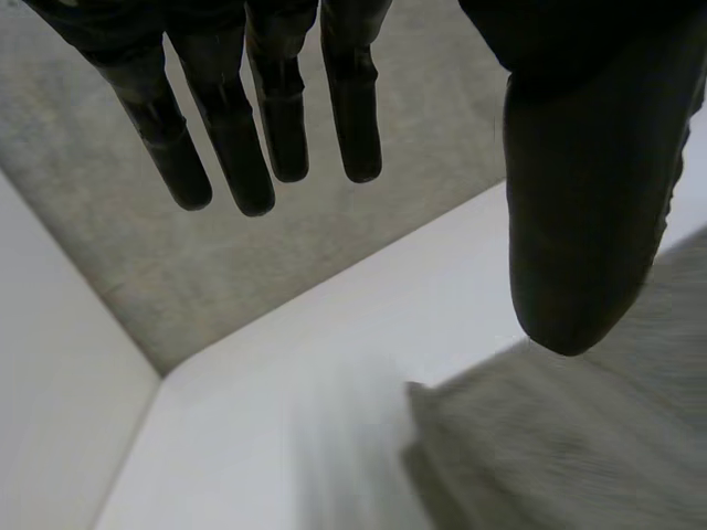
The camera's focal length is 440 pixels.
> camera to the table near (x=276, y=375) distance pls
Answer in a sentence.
From where the picture was taken, the table near (x=276, y=375) is about 17.2 inches away.
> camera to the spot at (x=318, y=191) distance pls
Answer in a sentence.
From where the picture was taken, the spot at (x=318, y=191) is about 23.7 inches away.
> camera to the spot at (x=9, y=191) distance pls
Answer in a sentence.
From where the picture was taken, the spot at (x=9, y=191) is about 20.1 inches away.
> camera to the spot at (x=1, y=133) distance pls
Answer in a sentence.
From where the picture was taken, the spot at (x=1, y=133) is about 20.3 inches away.
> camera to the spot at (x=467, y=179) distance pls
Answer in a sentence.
From where the picture was taken, the spot at (x=467, y=179) is about 25.1 inches away.
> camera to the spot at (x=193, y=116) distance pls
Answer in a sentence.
From where the picture was taken, the spot at (x=193, y=116) is about 21.5 inches away.
